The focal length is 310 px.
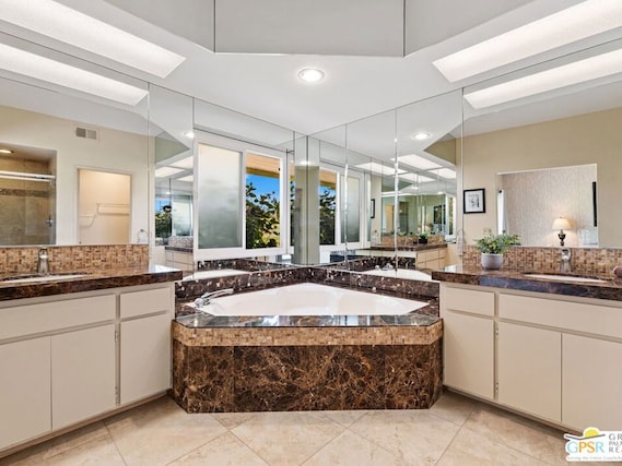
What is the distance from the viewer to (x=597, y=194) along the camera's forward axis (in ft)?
6.62

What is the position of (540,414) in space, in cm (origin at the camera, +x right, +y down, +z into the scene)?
(134, 106, 177)

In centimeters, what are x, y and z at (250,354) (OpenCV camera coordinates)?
(-37, 75, 190)

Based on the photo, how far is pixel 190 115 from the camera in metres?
2.66

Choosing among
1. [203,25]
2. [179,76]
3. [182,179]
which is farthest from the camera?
[182,179]

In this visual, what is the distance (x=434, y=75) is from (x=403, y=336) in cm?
182

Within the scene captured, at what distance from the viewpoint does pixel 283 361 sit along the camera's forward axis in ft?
6.28

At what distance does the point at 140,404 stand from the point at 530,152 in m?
3.28

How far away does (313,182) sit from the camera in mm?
3662

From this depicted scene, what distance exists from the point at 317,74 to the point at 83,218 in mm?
1981

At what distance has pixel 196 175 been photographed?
279 cm

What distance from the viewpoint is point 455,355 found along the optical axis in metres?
2.08

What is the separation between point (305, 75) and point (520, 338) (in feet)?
7.30

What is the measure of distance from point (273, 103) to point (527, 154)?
2054 millimetres

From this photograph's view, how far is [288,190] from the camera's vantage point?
3559 millimetres

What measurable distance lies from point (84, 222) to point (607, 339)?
3323 mm

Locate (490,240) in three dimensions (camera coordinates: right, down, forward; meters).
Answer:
(1.36, 0.06, 2.31)

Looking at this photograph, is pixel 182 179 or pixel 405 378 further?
pixel 182 179

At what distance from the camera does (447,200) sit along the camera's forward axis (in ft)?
8.57

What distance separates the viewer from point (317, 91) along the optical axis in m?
2.44

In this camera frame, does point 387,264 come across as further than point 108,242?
Yes

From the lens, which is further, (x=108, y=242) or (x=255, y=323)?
(x=108, y=242)

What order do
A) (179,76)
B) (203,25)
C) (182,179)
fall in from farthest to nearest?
(182,179), (179,76), (203,25)
